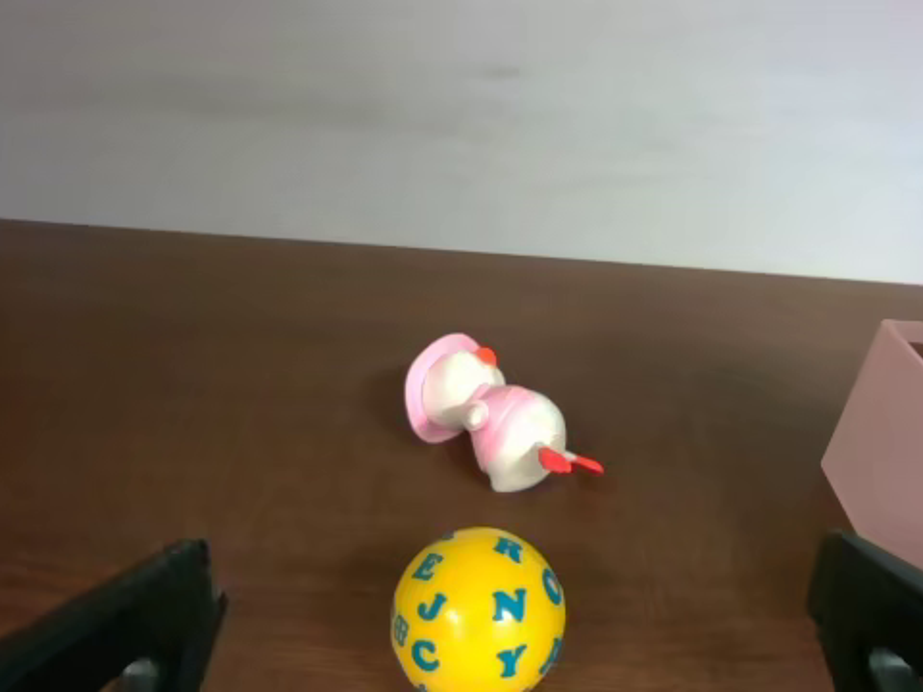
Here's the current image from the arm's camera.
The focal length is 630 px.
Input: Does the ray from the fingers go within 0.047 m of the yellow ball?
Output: no
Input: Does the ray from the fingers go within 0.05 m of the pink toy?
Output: no
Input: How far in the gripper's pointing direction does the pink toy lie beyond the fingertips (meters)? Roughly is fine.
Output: 0.23 m
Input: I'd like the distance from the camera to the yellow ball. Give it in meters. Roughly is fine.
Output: 0.22 m
